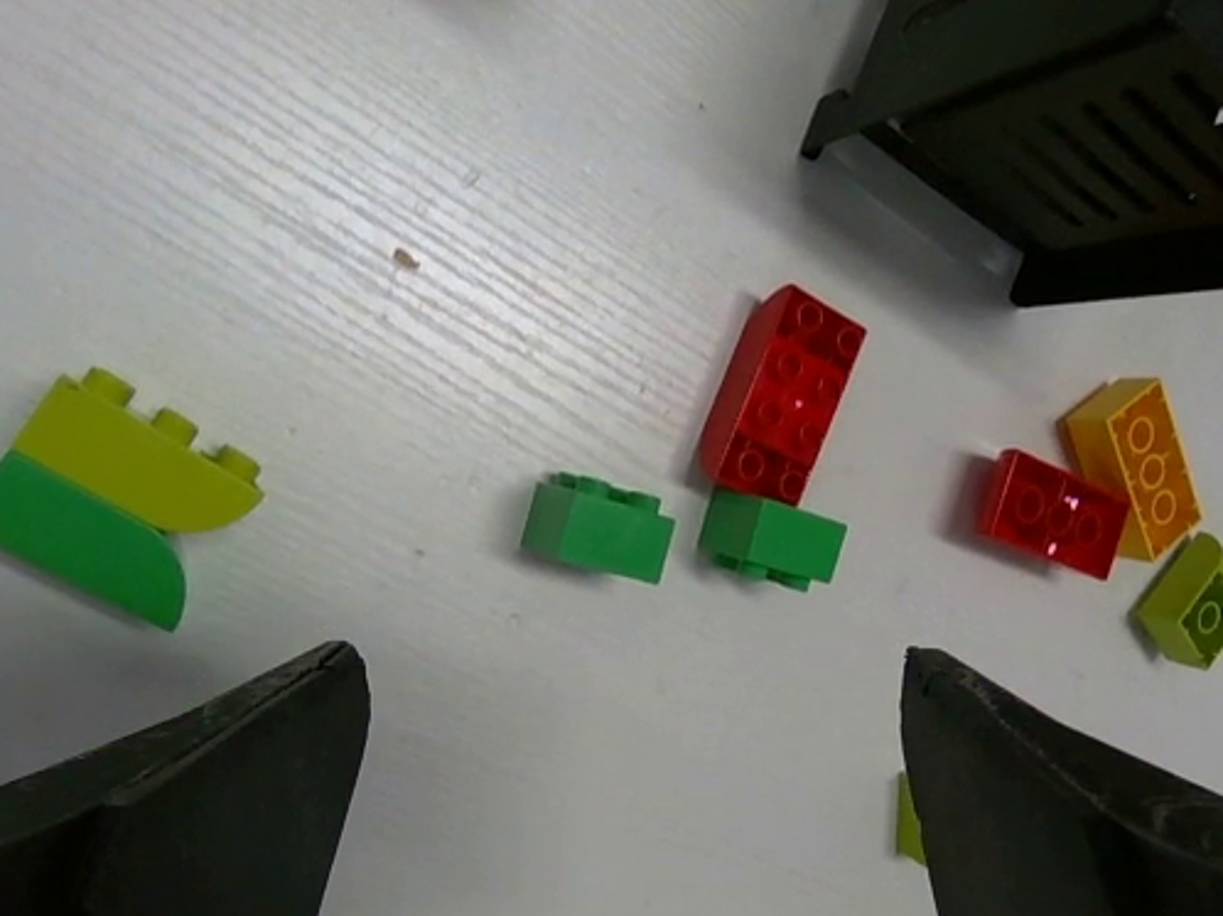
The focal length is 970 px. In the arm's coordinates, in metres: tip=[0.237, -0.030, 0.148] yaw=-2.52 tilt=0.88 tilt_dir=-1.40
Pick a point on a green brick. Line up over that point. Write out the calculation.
Green brick: at (597, 526)
Spot straight below the gripper: (418, 567)
Error right in the image ≈ 0.040 m
Error up in the image ≈ 0.012 m
Image right, in the arm's axes = (cos(yaw), sin(yaw)) = (cos(-2.52), sin(-2.52)) = (-0.813, -0.582)
Image up, in the arm's axes = (-sin(yaw), cos(yaw)) = (0.582, -0.813)
Move = error right * image right + error up * image up = 0.040 * (-0.813, -0.582) + 0.012 * (0.582, -0.813) = (-0.026, -0.033) m
Goal = tip + move = (0.237, -0.030) + (-0.026, -0.033) = (0.211, -0.063) m
Distance to move = sqrt((-0.026)^2 + (-0.033)^2) = 0.042 m
Lined up already (within 0.02 m)? 0.042 >= 0.02, so no
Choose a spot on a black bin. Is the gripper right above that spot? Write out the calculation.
Black bin: at (1165, 126)
Spot straight below the gripper: (418, 567)
Error right in the image ≈ 0.159 m
Error up in the image ≈ 0.112 m
Image right, in the arm's axes = (cos(yaw), sin(yaw)) = (cos(-2.52), sin(-2.52)) = (-0.813, -0.582)
Image up, in the arm's axes = (-sin(yaw), cos(yaw)) = (0.582, -0.813)
Move = error right * image right + error up * image up = 0.159 * (-0.813, -0.582) + 0.112 * (0.582, -0.813) = (-0.064, -0.184) m
Goal = tip + move = (0.237, -0.030) + (-0.064, -0.184) = (0.173, -0.214) m
Distance to move = sqrt((-0.064)^2 + (-0.184)^2) = 0.195 m
Lined up (within 0.02 m)? 0.195 >= 0.02, so no
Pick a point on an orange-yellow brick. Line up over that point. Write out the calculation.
Orange-yellow brick: at (1121, 438)
Spot straight below the gripper: (418, 567)
Error right in the image ≈ 0.253 m
Error up in the image ≈ 0.037 m
Image right, in the arm's axes = (cos(yaw), sin(yaw)) = (cos(-2.52), sin(-2.52)) = (-0.813, -0.582)
Image up, in the arm's axes = (-sin(yaw), cos(yaw)) = (0.582, -0.813)
Move = error right * image right + error up * image up = 0.253 * (-0.813, -0.582) + 0.037 * (0.582, -0.813) = (-0.184, -0.177) m
Goal = tip + move = (0.237, -0.030) + (-0.184, -0.177) = (0.053, -0.207) m
Distance to move = sqrt((-0.184)^2 + (-0.177)^2) = 0.255 m
Lined up already (within 0.02 m)? 0.255 >= 0.02, so no
